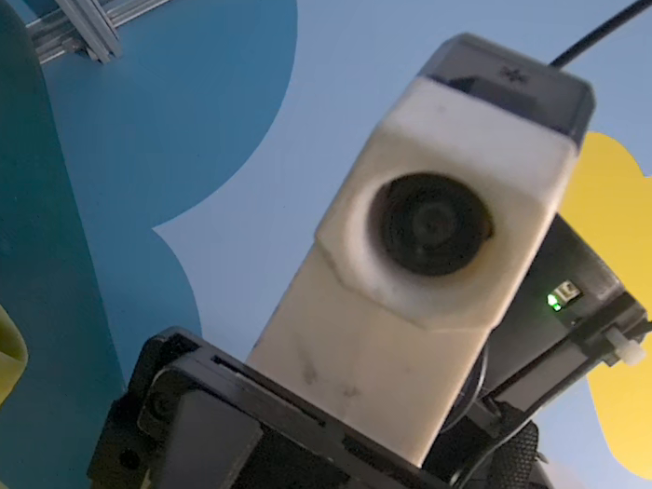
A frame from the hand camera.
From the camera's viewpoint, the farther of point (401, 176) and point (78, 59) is point (78, 59).
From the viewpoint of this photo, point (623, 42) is 81cm away.
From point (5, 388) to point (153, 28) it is 60cm.
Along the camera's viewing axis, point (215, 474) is 13cm out.
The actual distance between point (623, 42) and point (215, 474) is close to 78cm.
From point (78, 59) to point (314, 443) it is 76cm.
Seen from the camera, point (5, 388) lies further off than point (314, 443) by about 14cm.
